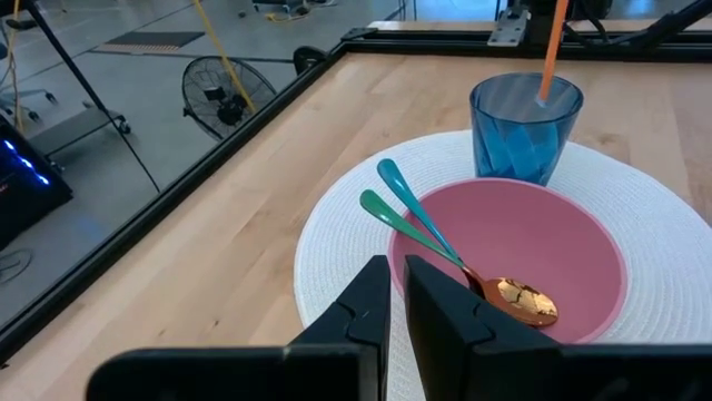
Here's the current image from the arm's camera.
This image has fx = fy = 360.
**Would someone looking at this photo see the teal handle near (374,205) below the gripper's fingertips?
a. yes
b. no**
b

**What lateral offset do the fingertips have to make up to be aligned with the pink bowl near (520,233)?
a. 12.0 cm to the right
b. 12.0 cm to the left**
a

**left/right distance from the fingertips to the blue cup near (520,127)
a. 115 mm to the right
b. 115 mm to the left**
a

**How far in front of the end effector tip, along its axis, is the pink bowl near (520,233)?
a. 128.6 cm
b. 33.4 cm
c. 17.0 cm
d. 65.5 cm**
c

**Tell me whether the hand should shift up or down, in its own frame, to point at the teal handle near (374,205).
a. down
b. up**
a

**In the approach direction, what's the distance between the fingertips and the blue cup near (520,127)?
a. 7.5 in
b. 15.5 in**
a

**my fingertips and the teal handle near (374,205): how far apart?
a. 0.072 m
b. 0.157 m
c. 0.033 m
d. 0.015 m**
b

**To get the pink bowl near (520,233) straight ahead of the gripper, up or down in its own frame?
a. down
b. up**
a

